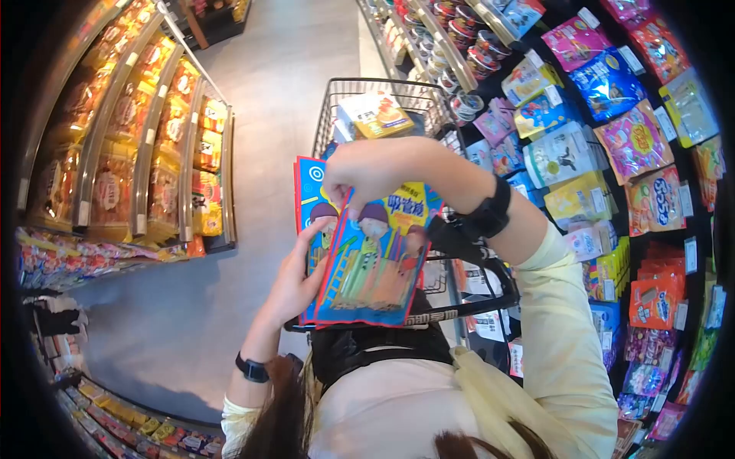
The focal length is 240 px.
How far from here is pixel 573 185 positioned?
21.54 inches

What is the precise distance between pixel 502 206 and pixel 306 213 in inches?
10.32

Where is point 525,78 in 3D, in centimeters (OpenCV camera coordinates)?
(54.5, -55.2, 58.1)

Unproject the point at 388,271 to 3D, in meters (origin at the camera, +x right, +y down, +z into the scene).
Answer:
(0.020, 0.059, 0.339)

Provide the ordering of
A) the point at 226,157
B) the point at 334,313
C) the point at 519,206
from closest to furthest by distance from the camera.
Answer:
the point at 519,206 → the point at 334,313 → the point at 226,157

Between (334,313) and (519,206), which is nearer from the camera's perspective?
(519,206)

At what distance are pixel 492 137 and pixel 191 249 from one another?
1.66m

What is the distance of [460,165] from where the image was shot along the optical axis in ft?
0.67

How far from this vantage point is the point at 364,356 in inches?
14.20

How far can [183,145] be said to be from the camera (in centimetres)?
80.6

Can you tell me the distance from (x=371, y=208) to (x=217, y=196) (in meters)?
1.27

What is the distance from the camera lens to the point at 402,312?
0.38 metres

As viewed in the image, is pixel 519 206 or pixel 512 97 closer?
pixel 519 206

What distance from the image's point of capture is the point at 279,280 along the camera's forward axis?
0.973ft

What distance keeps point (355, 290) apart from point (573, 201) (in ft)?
2.41

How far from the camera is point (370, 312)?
0.35 meters

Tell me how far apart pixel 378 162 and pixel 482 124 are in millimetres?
997

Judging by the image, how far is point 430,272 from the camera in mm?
816

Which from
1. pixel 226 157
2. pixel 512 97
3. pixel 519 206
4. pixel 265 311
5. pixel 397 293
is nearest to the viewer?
pixel 519 206

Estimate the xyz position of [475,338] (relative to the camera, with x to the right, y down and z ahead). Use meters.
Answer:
(0.623, 0.666, 1.255)

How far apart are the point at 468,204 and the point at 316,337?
0.53 m

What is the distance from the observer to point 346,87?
3.250ft

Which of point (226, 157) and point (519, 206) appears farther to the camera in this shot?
point (226, 157)
